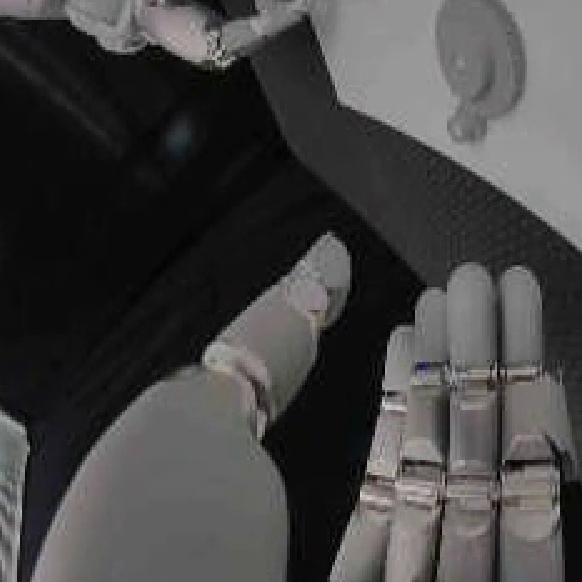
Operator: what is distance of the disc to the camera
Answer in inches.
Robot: 6.2in, roughly.
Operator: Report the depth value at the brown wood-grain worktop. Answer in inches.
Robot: There isn't a brown wood-grain worktop in this view.
